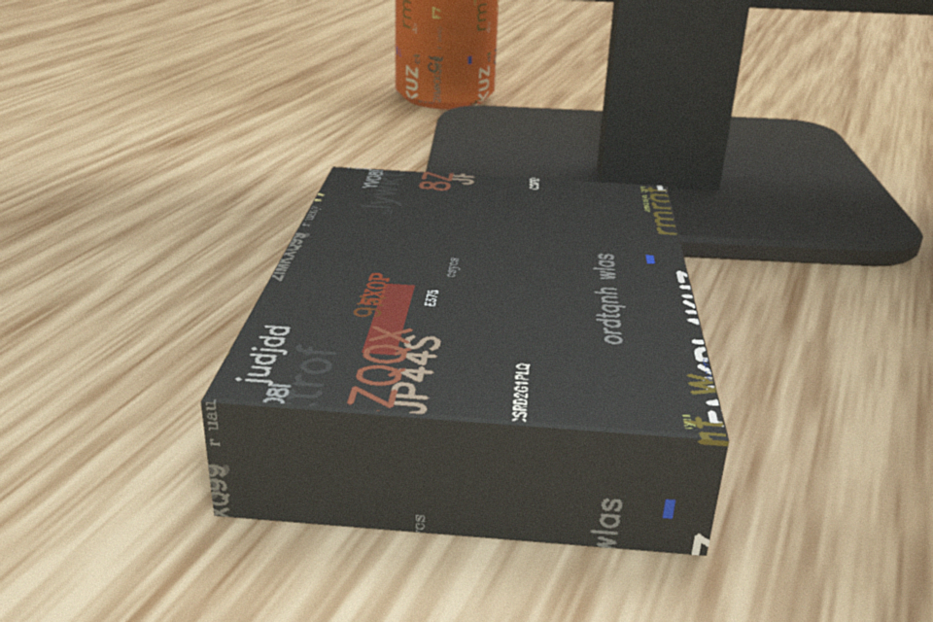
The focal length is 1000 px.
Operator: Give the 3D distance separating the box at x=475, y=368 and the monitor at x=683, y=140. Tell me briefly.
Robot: About 0.227 meters, straight-line.
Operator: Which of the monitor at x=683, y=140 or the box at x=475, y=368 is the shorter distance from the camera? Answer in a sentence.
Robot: The box is nearer the lens.
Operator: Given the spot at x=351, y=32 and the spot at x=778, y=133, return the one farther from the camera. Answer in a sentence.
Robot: The spot at x=351, y=32 is further.
